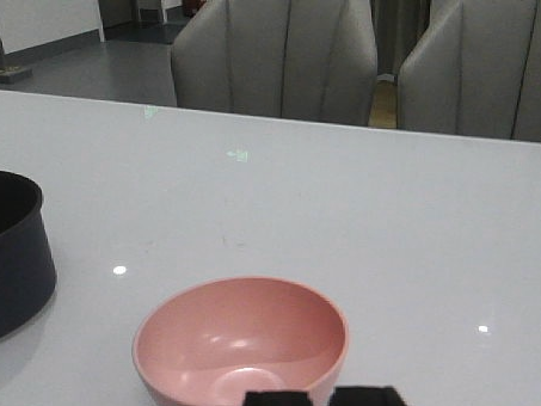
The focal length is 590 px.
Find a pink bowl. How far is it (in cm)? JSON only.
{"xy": [229, 337], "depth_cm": 42.3}
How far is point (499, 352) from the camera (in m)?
0.45
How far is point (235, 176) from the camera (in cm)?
73.4
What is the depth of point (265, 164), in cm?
77.0
